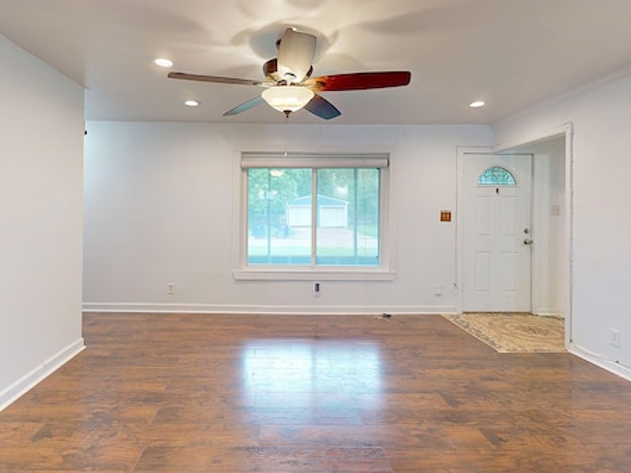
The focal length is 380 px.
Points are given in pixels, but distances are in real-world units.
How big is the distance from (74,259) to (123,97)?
158cm

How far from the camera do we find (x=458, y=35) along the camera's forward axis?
2378 mm

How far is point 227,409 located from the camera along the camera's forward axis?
2.39 m

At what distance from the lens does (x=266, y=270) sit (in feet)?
15.8

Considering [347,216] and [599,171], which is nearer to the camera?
[599,171]

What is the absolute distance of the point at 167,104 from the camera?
388 centimetres

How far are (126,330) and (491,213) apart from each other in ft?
14.7

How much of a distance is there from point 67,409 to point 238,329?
1842 millimetres

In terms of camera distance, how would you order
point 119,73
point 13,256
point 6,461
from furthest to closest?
point 119,73
point 13,256
point 6,461

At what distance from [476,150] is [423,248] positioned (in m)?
1.39

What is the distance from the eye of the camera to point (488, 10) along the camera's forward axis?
6.90 feet

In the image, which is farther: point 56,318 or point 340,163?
point 340,163

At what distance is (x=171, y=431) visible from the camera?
2147 millimetres

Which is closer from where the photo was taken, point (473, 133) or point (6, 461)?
point (6, 461)

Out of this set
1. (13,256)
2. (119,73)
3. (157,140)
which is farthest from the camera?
(157,140)

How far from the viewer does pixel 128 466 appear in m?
1.87

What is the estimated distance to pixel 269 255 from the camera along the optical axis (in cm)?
498

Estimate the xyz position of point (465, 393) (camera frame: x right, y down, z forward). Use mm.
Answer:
(1036, 1086, 2605)

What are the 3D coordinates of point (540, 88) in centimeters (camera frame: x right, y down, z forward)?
(201, -131, 336)

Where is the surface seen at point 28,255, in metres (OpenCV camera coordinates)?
(-2.04, 0.13, 2.75)

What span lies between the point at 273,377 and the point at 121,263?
2.87 metres

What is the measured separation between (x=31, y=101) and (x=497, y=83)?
3.62m

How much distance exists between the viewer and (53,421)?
226 centimetres
